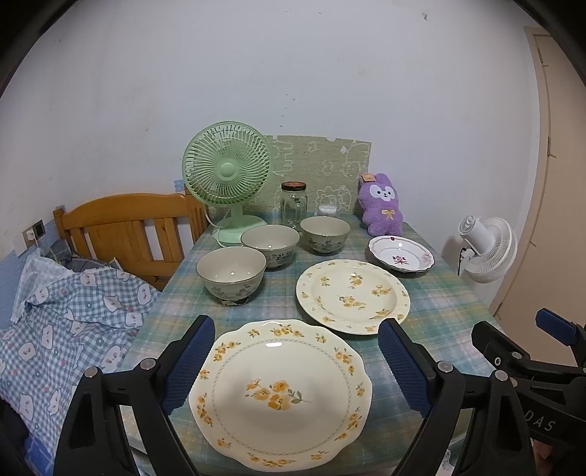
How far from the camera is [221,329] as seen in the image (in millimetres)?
344

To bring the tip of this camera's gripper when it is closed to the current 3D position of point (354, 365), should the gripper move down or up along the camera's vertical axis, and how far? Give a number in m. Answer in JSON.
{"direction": "down", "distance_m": 0.107}

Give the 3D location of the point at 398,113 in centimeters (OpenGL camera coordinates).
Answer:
(35.9, 49.6, -60.9)

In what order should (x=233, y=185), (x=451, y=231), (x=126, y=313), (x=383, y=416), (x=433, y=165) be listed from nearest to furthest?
(x=383, y=416), (x=233, y=185), (x=126, y=313), (x=433, y=165), (x=451, y=231)

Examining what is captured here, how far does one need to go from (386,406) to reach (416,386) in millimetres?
228

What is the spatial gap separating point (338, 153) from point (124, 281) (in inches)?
38.17

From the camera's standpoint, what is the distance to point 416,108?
59.2cm

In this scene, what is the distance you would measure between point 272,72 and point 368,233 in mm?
615

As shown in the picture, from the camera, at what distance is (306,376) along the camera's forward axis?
267 mm

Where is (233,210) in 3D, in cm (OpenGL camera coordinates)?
(-18.1, 13.2, -63.1)

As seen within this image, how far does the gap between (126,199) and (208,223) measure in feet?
1.244

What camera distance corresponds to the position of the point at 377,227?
655 mm

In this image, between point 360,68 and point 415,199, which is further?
point 415,199

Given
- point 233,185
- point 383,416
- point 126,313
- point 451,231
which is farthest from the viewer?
point 451,231

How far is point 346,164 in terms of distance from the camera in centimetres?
70.8

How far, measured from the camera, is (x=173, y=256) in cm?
82.8

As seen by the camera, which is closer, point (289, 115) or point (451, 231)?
point (289, 115)

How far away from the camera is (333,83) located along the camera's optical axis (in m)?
0.565

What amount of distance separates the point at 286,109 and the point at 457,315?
0.734 meters

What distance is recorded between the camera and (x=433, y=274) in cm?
49.0

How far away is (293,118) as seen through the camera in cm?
62.6

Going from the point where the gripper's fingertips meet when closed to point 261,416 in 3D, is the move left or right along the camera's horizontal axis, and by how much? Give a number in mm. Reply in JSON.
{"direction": "left", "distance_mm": 40}

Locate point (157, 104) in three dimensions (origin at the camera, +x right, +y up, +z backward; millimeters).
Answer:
(-489, 537, -551)

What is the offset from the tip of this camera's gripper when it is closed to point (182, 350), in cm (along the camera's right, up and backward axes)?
(-4.6, -0.4, 5.2)

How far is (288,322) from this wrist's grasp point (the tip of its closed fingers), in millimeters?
199

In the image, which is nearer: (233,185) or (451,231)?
(233,185)

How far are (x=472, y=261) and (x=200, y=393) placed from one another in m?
0.980
